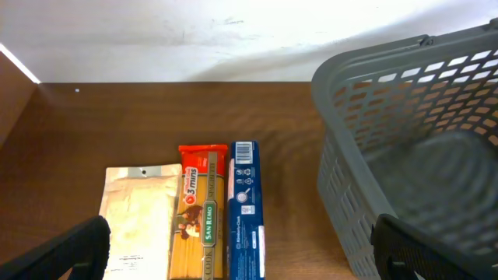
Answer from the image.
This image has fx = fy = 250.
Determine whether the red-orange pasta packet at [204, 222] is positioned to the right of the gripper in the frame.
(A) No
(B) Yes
A
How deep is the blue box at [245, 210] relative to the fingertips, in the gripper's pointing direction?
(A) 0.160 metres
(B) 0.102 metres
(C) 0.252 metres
C
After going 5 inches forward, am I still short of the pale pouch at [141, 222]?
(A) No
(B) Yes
B
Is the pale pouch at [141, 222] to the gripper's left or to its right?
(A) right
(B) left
B
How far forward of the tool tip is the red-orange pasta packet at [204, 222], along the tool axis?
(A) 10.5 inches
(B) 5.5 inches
A
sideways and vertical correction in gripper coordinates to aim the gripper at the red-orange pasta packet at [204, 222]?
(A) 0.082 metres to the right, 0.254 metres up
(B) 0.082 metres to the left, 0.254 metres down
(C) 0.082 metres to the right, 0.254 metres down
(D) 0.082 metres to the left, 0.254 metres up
B
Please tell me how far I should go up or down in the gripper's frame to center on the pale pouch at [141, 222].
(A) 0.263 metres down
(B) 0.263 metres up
A
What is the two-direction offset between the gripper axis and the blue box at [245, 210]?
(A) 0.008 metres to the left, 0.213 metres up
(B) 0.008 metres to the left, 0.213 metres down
B
